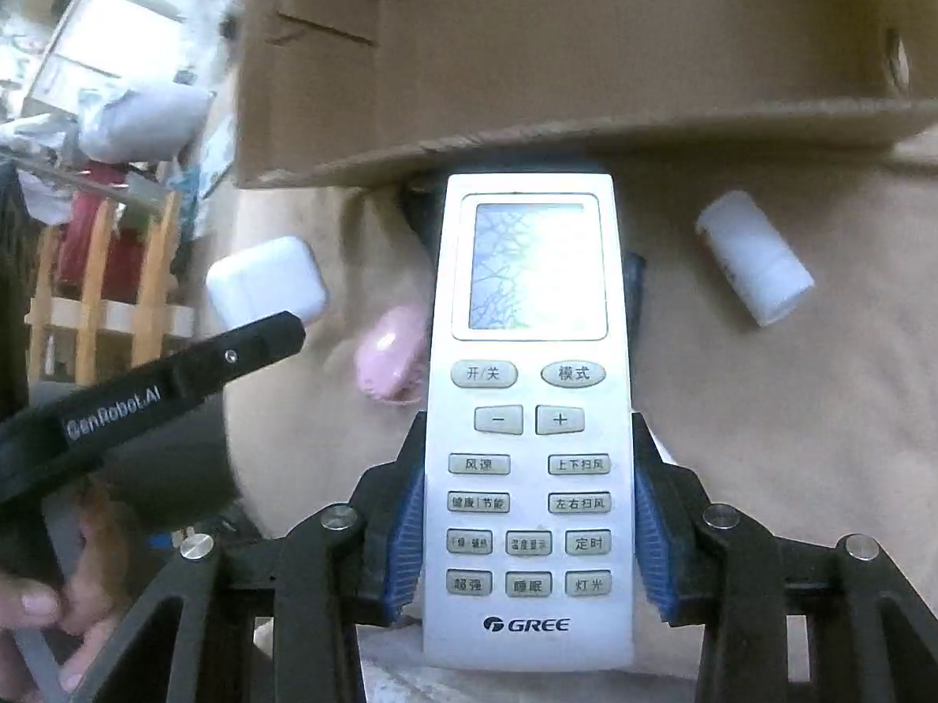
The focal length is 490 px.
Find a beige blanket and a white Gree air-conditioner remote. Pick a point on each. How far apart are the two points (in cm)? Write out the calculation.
Beige blanket: at (928, 387), depth ~ 13.4 cm
White Gree air-conditioner remote: at (530, 428), depth ~ 10.0 cm
Offset across the image ~ 14.8 cm
Depth offset = 13.4 - 10.0 = 3.4 cm
Straight-line distance = sqrt(offset across the image**2 + depth offset**2) = sqrt(14.8**2 + 3.4**2) = 15.2 cm
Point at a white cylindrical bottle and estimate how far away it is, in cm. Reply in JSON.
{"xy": [753, 258], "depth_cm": 15.1}
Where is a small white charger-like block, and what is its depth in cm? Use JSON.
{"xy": [265, 283], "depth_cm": 16.2}
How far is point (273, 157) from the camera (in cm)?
20.1
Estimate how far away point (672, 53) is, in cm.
19.4
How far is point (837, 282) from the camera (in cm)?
15.7
